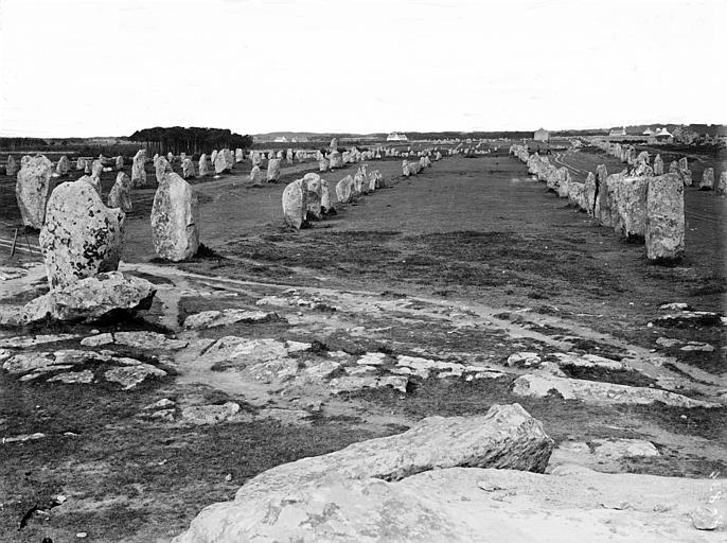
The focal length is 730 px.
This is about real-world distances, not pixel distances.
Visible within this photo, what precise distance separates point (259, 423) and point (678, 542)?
6319mm

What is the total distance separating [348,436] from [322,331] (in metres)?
5.55

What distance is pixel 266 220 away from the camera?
3544 cm

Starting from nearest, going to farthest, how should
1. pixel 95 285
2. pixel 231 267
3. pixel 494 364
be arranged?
1. pixel 494 364
2. pixel 95 285
3. pixel 231 267

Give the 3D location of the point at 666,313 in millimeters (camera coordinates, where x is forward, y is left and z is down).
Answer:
(16578, -6835, 946)

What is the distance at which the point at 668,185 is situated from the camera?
78.5 feet

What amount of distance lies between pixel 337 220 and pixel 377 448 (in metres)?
29.1

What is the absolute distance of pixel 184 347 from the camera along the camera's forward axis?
1418cm

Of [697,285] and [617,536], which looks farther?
[697,285]

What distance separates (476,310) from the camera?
1734 cm

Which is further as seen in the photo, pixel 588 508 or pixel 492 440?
pixel 492 440

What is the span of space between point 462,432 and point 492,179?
185ft

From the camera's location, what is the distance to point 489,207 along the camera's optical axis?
136 ft

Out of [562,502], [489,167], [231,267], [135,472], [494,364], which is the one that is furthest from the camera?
[489,167]

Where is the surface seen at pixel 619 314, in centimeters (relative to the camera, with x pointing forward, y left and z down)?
(1669, -582, 98)

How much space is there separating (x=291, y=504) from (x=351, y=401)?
6.44m

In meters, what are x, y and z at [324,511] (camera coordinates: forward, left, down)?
(4.81, 0.25, 1.57)

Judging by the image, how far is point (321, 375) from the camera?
481 inches

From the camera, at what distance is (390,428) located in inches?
398

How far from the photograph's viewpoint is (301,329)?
15336mm

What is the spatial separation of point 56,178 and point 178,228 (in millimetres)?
31107

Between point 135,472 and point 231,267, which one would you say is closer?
point 135,472

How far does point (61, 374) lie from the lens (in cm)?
1198
